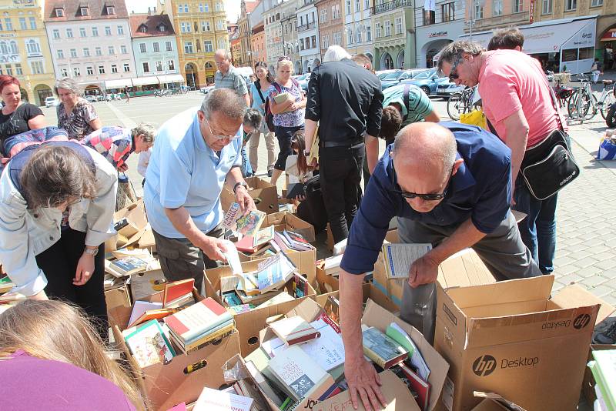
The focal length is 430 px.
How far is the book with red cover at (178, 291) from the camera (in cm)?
256.4
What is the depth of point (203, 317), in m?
2.127
